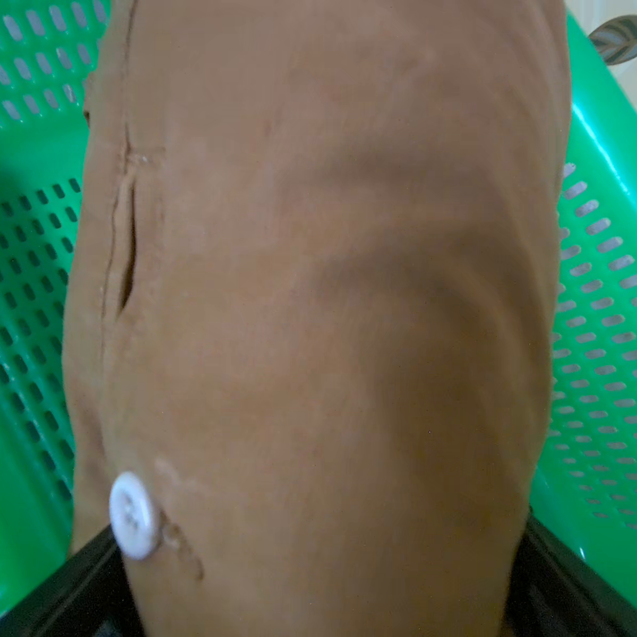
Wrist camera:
Question: Does the pale button located at 132,507 lie on the left-hand or right-hand side of the gripper?
Answer: Left

Question: In the wrist image, what vertical offset does the cloth located at 316,273 have from the end effector's pointing axis (cm)? Roughly is fine. Don't use digits.
Answer: Up: seven centimetres

